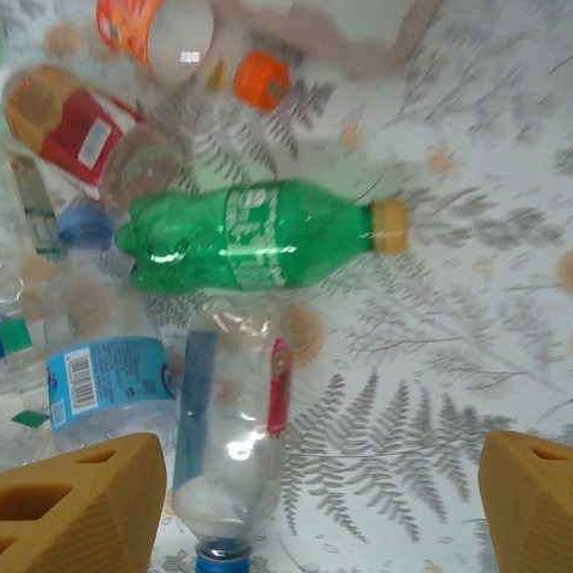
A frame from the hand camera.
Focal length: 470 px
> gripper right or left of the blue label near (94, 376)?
right
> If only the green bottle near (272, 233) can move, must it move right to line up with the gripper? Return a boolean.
true
